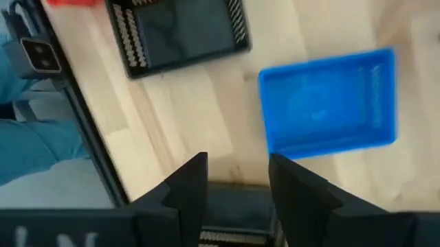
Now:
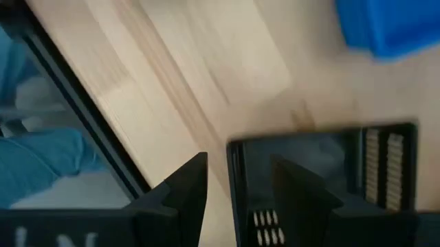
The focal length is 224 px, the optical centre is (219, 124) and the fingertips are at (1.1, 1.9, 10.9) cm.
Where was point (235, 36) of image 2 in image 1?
[200, 113]
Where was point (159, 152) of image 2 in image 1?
[138, 178]
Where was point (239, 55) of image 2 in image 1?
[201, 126]
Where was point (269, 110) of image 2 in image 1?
[216, 165]
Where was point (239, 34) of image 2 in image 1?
[203, 112]
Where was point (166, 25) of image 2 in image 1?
[157, 96]
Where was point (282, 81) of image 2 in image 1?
[227, 148]
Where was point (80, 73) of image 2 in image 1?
[95, 116]
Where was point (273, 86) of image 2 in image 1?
[221, 150]
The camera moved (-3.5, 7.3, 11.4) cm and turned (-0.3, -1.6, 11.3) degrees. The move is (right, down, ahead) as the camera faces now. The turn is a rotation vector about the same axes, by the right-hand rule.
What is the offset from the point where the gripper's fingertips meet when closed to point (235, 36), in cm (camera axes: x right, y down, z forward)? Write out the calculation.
Same point in image 1: (200, 113)
Lens distortion: small
With the camera's turn undone = (200, 113) rotated by (0.3, 1.6, -11.3) degrees = (204, 115)
Parallax in y = 115 - 36 = 79 px
Pixels from centre = 115 - 124 = -9 px
Depth = (focal length * move down - pixels from centre * move ahead) / parallax = (224 * 7.3 - (-9) * 11.4) / 79 = (1635.2 - (-102.6)) / 79 = 1737.8 / 79 = 22.0 cm
Right of the camera: about 1.6 cm
Down from the camera: about -8.8 cm
From the fingertips = (right, down, depth) - fingertips = (1.6, -8.8, 22.0) - (1.1, 1.9, 10.9) = (0.5, -10.7, 11.1) cm
Is that point where the fingertips would close? no
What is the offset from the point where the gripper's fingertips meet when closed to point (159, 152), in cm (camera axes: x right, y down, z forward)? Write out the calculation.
Same point in image 1: (138, 178)
Lens distortion: small
With the camera's turn undone = (138, 178) rotated by (0.3, 1.6, -11.3) degrees = (157, 190)
Parallax in y = 190 - 152 = 38 px
Pixels from centre = 190 - 124 = 66 px
Depth = (focal length * move down - pixels from centre * move ahead) / parallax = (224 * 7.3 - 66 * 11.4) / 38 = (1635.2 - 752.4) / 38 = 882.8 / 38 = 23.2 cm
Right of the camera = (x - centre x) * depth / focal length = (159 - 219) * 23.2 / 224 = -6.2 cm
Down from the camera = (y - centre y) * depth / focal length = (152 - 124) * 23.2 / 224 = 2.9 cm
From the fingertips = (right, down, depth) - fingertips = (-6.2, 2.9, 23.2) - (1.1, 1.9, 10.9) = (-7.3, 1.0, 12.3) cm
Is that point where the fingertips would close? no
